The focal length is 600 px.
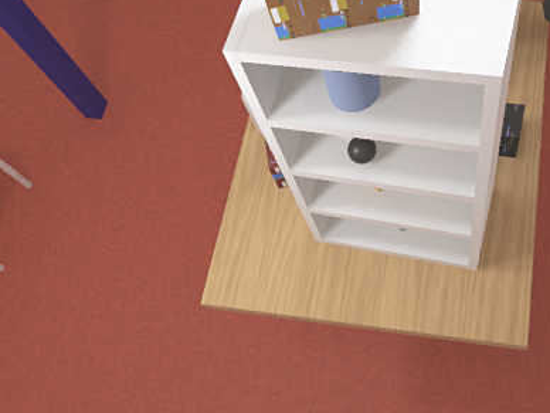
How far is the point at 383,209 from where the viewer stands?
1013mm

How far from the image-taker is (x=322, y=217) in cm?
114.4

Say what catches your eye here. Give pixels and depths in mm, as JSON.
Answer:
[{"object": "ball", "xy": [362, 151], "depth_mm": 873}]

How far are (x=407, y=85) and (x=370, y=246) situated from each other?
41.5 cm

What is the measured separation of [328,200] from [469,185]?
272 millimetres

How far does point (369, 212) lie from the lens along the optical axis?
1.017 m

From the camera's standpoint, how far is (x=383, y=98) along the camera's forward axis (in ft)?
2.588

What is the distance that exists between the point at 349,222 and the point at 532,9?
0.619 metres

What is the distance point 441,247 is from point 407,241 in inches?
2.49

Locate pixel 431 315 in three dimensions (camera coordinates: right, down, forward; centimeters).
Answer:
(28.2, 19.6, 106.0)

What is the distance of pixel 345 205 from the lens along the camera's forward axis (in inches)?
40.75

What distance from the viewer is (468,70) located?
616 mm

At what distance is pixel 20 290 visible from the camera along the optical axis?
7.999ft

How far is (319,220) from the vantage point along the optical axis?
1129mm

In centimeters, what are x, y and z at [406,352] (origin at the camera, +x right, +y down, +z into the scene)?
(43.2, 48.0, 193.6)

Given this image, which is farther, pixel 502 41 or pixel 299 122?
pixel 299 122
